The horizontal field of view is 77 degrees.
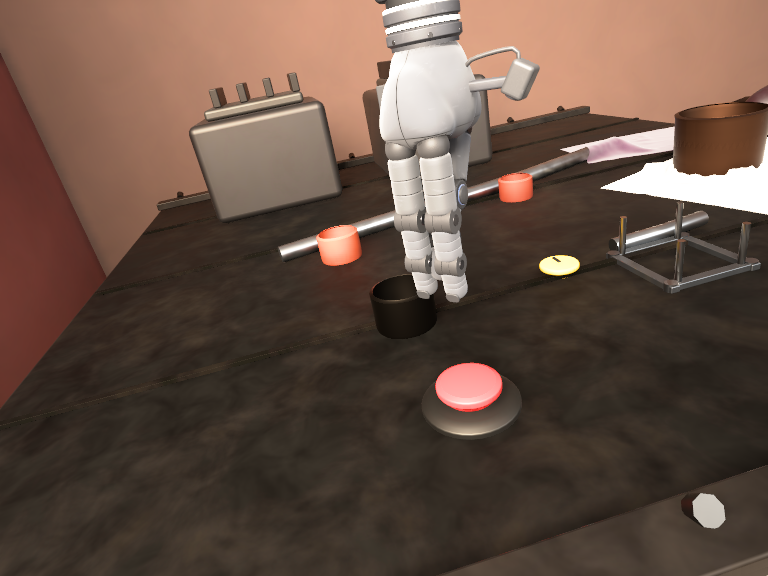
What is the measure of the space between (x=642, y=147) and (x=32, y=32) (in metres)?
2.063

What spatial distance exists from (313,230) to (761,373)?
37.24 inches

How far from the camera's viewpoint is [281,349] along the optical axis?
709 mm

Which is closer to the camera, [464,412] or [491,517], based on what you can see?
[491,517]

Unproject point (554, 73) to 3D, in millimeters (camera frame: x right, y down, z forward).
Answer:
(762, -959, 2174)

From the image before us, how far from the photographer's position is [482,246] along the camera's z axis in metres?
0.936

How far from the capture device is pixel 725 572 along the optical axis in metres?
0.319

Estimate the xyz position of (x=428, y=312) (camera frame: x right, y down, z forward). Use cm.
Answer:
(6.3, 3.5, 68.7)

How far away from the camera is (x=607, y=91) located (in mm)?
2259

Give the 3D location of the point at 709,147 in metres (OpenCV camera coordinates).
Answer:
(0.666, -0.288, 0.996)

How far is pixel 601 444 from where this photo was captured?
18.08 inches

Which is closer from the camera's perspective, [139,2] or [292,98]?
[292,98]

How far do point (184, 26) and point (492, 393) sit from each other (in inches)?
75.08

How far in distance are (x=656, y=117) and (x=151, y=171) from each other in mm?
2330

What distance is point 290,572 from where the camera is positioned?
40.0 centimetres

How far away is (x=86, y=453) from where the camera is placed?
0.588 metres

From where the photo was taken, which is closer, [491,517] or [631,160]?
[491,517]

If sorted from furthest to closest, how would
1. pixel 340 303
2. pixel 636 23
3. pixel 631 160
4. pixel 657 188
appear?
pixel 636 23
pixel 631 160
pixel 657 188
pixel 340 303

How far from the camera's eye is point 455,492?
441 millimetres

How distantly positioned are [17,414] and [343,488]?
1.759 ft

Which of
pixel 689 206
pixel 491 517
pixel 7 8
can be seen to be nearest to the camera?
pixel 491 517

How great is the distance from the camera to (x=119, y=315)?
3.137ft

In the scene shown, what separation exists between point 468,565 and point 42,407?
65.4 cm
